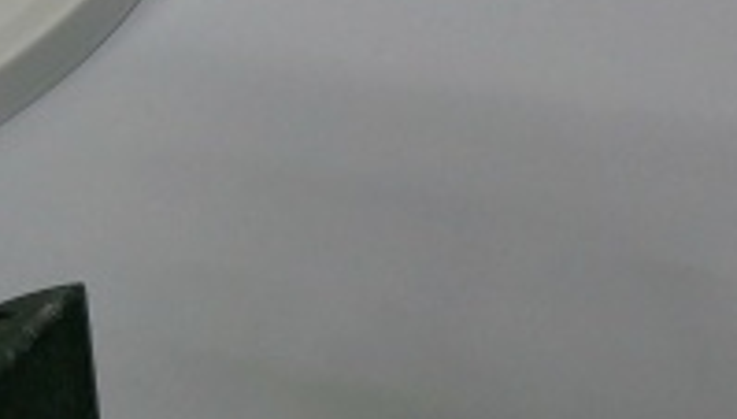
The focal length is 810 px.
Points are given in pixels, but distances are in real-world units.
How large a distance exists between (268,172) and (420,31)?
0.05 m

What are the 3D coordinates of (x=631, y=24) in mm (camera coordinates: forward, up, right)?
(176, 39, 56)

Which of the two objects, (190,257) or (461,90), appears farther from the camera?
(461,90)

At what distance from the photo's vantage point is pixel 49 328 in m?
0.08

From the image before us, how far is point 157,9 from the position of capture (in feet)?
0.59

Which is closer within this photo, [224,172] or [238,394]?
[238,394]

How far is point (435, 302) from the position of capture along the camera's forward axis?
0.14 metres

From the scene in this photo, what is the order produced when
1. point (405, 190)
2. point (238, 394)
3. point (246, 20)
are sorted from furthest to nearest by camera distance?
1. point (246, 20)
2. point (405, 190)
3. point (238, 394)

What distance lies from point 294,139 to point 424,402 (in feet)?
0.20

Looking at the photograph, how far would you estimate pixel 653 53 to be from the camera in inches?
6.71

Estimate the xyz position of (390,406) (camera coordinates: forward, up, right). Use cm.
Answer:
(12.7, -3.1, 0.4)

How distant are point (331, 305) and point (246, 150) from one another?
3.8 centimetres

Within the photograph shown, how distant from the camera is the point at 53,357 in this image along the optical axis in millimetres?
79

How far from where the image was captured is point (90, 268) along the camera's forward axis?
0.14 m

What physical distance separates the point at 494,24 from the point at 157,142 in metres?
0.07

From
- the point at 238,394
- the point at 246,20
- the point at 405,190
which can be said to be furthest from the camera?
the point at 246,20

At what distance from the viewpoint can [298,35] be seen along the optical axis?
6.91 inches

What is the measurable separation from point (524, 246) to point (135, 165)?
0.07 metres

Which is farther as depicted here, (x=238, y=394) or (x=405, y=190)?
(x=405, y=190)

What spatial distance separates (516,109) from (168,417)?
0.09m

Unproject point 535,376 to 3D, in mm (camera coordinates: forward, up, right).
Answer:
(129, -27, 27)

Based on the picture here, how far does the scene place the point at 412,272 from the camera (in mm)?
141

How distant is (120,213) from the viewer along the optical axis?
150 millimetres
